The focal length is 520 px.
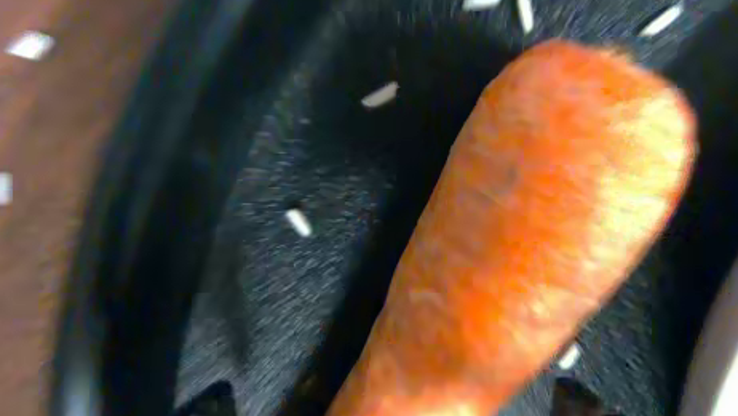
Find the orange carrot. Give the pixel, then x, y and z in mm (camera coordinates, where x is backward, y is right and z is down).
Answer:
[524, 239], at (-71, 22, 4)

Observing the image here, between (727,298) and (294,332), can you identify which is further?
(294,332)

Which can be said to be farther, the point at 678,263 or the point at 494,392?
the point at 678,263

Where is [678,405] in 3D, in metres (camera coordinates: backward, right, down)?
(-0.107, 0.067, 0.043)

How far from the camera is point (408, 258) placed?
85 millimetres

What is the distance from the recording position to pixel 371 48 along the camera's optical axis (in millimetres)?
91

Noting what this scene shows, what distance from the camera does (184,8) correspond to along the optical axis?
0.093 m

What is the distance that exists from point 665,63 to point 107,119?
0.104 metres

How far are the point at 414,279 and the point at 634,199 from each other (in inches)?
1.34

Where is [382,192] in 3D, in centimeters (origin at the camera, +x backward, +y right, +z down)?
(-9.7, 0.3, -0.3)

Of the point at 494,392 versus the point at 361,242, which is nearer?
the point at 494,392

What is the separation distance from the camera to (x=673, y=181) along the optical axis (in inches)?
2.67

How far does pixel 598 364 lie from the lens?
0.105 metres

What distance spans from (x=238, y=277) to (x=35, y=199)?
0.044m

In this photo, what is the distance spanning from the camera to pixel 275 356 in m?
0.106

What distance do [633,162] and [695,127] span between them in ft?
0.127

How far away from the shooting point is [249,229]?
99mm

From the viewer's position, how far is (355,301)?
103mm
